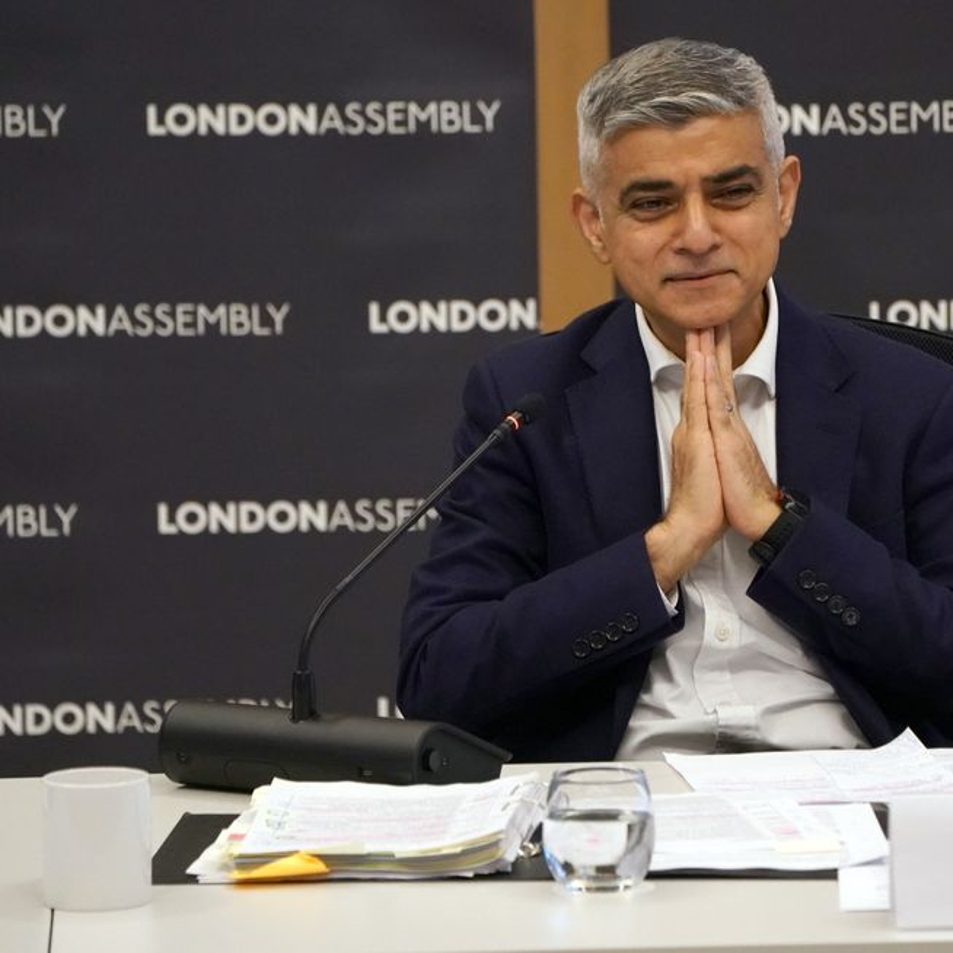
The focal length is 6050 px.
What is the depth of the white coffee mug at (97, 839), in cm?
444.3
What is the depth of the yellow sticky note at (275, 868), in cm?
450.4
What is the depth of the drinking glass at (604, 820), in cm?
446.5
